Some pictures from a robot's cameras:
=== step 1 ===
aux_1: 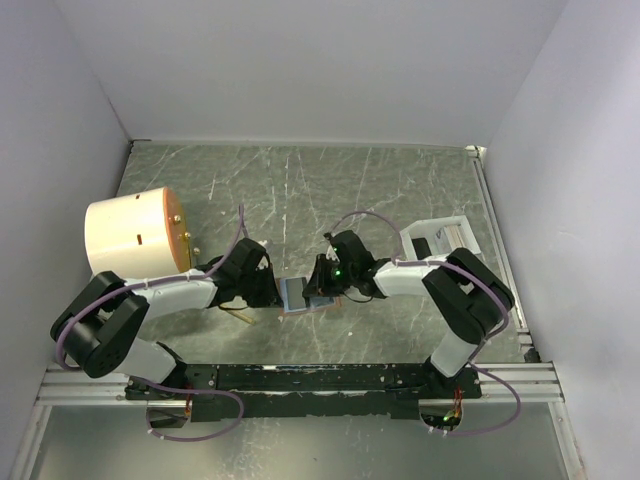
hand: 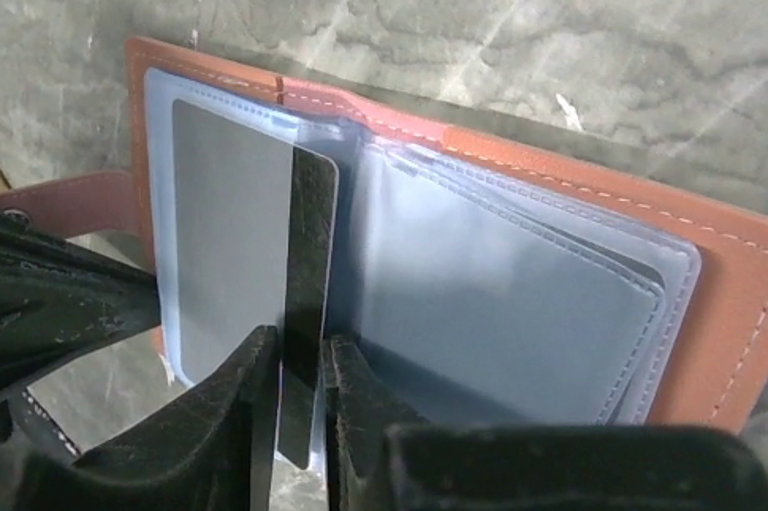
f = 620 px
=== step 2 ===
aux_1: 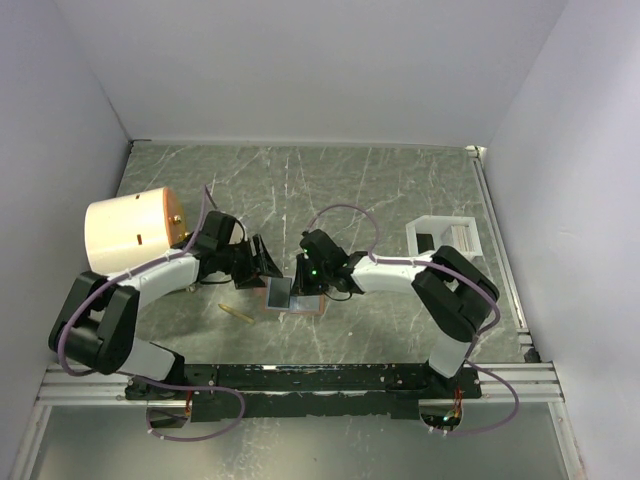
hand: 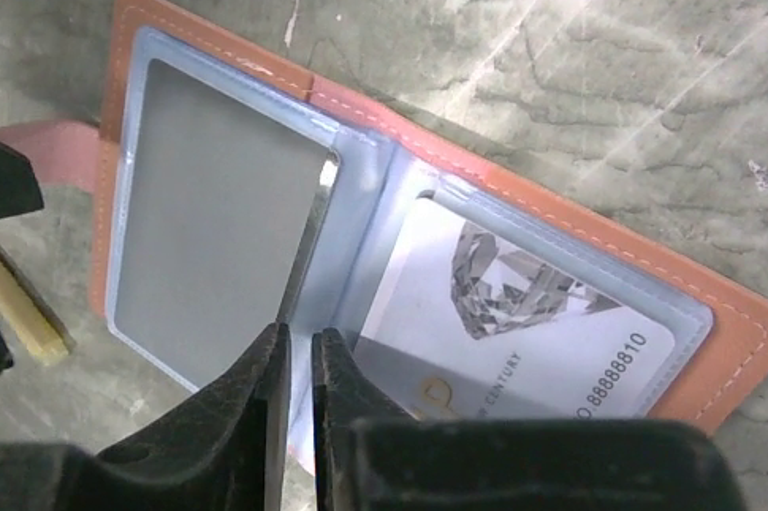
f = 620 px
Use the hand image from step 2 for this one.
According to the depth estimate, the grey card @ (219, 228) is 15.4 centimetres from the camera.
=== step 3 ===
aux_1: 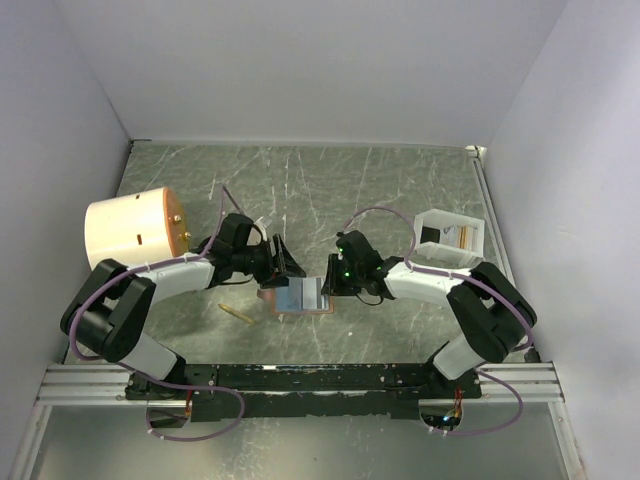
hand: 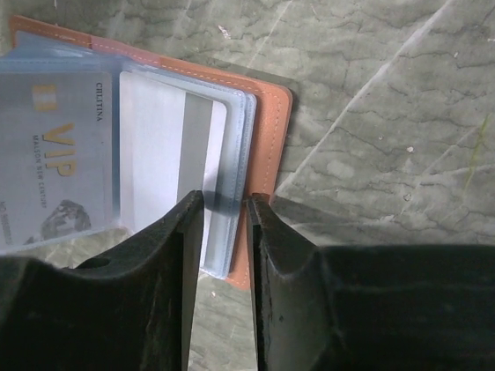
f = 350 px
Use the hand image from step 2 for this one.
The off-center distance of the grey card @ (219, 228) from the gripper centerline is 2.3 centimetres to the left.
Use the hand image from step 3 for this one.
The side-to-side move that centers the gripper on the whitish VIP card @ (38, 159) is 7.5 centimetres to the left.
